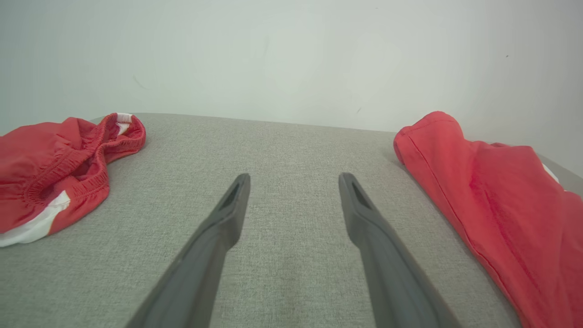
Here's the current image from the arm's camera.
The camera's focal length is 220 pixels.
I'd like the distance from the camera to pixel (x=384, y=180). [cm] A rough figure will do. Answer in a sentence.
I'd estimate 31 cm.
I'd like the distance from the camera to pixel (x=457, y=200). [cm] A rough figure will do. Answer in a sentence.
I'd estimate 27 cm.
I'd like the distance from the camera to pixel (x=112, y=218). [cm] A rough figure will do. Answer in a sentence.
I'd estimate 21 cm.
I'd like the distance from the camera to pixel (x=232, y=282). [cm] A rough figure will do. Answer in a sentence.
I'd estimate 18 cm.
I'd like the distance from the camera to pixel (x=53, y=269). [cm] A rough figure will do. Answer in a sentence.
I'd estimate 17 cm.
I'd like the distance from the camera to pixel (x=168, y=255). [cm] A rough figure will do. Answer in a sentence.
I'd estimate 19 cm.
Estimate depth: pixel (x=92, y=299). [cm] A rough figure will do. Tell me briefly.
16 cm, roughly.
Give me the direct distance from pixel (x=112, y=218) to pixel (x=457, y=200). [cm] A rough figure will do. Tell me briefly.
Around 39 cm, point to point.
